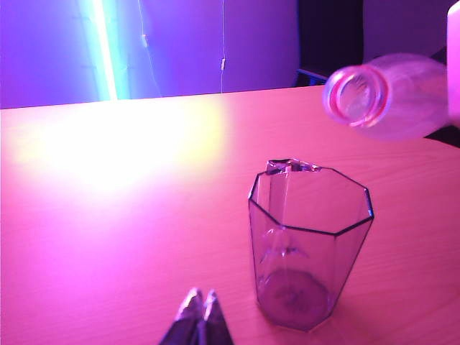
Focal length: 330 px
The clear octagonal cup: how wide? The span of the clear octagonal cup from edge to edge is 3 inches.
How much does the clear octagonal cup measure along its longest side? In real life, the clear octagonal cup is about 5 inches long.
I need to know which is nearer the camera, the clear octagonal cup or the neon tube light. Between the neon tube light and the clear octagonal cup, the nearer to the camera turns out to be the clear octagonal cup.
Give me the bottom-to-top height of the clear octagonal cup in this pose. The clear octagonal cup stands 4 inches high.
